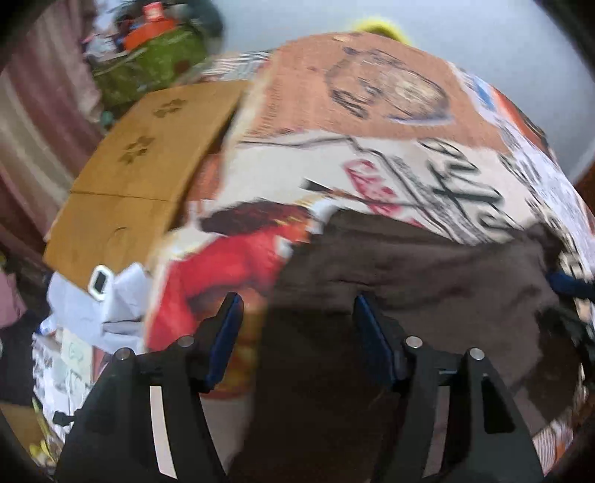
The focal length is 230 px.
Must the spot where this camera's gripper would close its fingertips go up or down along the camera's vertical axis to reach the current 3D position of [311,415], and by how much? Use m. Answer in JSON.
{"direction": "down", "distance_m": 0.064}

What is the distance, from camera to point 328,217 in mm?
190

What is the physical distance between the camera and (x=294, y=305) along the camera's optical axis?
0.438 feet

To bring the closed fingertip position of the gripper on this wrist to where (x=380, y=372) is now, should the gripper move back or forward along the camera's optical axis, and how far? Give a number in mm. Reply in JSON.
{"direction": "back", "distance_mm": 60}

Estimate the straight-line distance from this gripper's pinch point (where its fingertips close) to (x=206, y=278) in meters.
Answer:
0.061

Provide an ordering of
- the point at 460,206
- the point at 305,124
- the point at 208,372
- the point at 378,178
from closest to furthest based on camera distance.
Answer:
the point at 208,372 < the point at 460,206 < the point at 378,178 < the point at 305,124

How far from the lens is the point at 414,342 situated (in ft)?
0.234

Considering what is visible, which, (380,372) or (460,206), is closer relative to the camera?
(380,372)

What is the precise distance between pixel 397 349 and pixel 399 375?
11mm

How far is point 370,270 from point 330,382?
3.00 inches

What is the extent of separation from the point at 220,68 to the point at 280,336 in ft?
2.509

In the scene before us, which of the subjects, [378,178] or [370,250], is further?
[378,178]

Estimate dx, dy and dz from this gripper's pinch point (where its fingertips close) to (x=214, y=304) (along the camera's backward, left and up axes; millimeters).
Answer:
(-2, 52, -5)

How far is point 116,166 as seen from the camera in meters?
0.327

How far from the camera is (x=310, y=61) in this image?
1.175 ft

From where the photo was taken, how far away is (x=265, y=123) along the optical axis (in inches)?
11.71

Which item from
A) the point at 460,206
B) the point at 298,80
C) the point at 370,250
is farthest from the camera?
the point at 298,80

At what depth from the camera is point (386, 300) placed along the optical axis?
0.436 feet

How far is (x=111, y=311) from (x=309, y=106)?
1.274ft

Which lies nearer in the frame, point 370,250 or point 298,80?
point 370,250

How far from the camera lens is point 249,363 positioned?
11.8 cm

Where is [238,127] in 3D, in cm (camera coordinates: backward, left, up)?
(-31.5, 9.2, 17.5)

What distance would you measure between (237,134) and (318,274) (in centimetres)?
25.1

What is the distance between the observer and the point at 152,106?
42.0 centimetres

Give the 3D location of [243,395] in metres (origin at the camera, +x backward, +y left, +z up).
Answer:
(-0.109, 0.032, -0.091)

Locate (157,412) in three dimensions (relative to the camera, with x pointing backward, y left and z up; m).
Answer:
(-0.104, 0.099, -0.122)

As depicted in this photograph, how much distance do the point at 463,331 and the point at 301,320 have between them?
11.0cm
